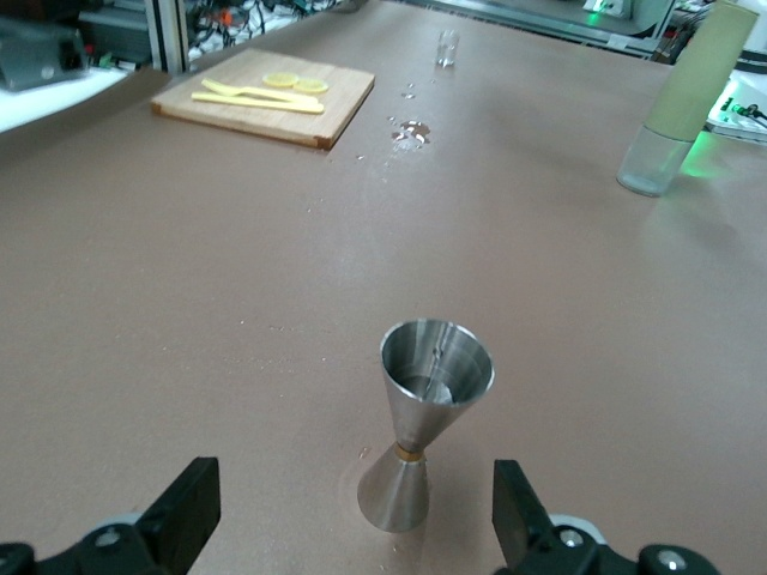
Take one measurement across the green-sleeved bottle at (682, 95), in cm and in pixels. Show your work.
True span: about 6.6 cm
Opposite edges: (663, 85), (710, 111)
Span in the image = sqrt((710 - 663)^2 + (111 - 85)^2) = 54 px
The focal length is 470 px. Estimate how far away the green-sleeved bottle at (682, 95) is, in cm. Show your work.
Distance from the camera = focal length * true span / span in the image = 470 * 6.6 / 54 = 57.4 cm
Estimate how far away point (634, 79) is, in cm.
128.3
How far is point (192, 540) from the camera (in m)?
0.130
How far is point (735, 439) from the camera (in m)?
0.336
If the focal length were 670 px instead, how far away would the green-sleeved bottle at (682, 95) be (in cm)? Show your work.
Distance from the camera = focal length * true span / span in the image = 670 * 6.6 / 54 = 81.9 cm
